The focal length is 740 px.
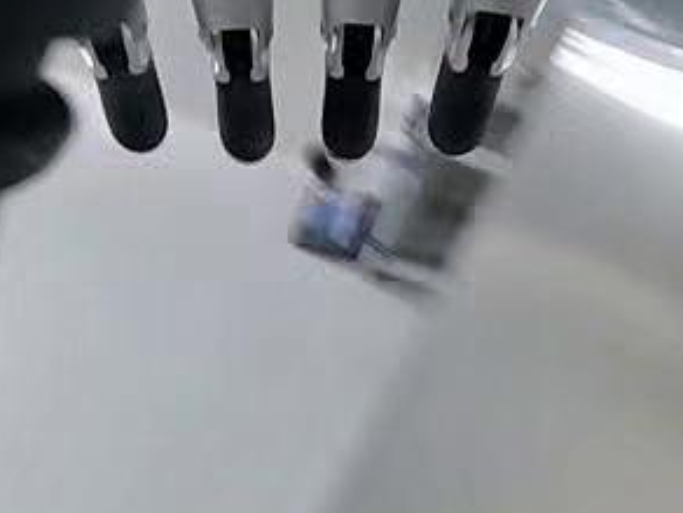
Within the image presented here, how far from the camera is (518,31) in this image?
14.9 centimetres

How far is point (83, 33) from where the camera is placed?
2.52 inches

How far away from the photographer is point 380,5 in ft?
0.52

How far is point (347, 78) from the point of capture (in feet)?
0.60
